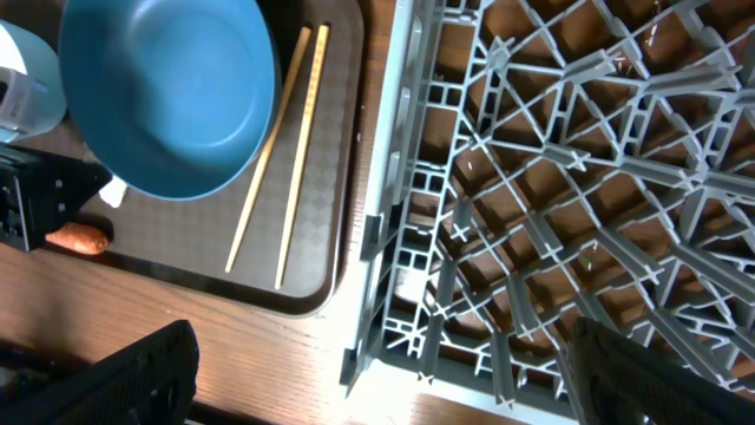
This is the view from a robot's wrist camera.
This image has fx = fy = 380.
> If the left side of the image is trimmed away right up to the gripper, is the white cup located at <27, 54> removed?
yes
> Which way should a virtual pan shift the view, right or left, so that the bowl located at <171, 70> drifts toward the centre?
left
